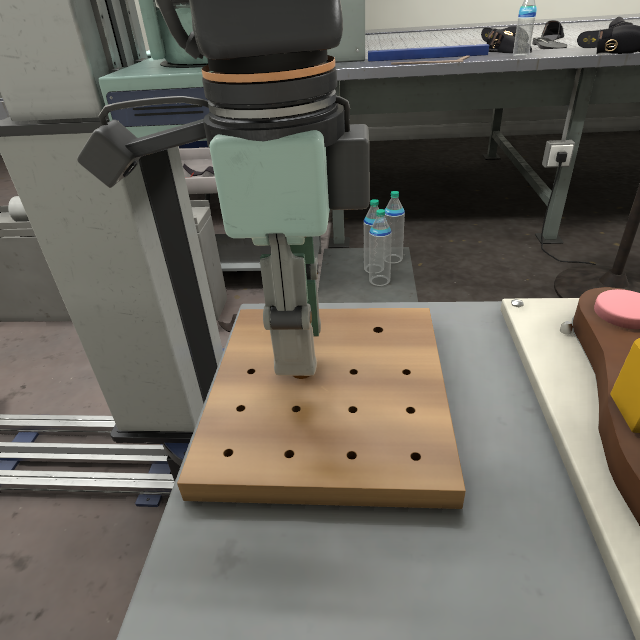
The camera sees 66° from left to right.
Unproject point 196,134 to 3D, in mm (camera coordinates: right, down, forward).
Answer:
(-63, -94, 248)

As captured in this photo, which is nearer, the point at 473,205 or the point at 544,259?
the point at 544,259

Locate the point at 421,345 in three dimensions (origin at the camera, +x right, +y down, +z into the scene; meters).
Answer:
(0.074, 0.019, 0.357)

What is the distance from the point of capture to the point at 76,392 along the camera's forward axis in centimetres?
159.5

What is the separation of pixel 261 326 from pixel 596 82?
2133mm

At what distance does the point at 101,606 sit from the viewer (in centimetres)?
103.4

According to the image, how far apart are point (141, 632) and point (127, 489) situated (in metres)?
1.127

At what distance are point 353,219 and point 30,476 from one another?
1.874 meters

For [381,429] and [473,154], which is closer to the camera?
[381,429]

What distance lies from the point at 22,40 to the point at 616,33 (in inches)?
73.34

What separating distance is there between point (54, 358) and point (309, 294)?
5.643ft

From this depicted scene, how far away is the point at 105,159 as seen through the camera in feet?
0.834

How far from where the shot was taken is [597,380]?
32.0 centimetres

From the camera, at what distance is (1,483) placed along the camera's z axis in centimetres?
126.3

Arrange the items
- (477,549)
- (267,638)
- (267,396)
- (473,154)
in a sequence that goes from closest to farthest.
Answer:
(267,638) < (477,549) < (267,396) < (473,154)

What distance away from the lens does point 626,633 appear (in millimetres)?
212

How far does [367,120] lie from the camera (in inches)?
147.14

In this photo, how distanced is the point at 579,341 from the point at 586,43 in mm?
1962

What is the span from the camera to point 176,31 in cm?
21.0

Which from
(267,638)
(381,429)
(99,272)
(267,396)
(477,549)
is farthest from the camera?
(99,272)

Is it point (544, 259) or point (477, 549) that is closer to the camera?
point (477, 549)

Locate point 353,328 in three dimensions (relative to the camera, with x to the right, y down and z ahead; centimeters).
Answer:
(2.6, 0.7, 37.9)

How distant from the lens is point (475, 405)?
1.073 feet
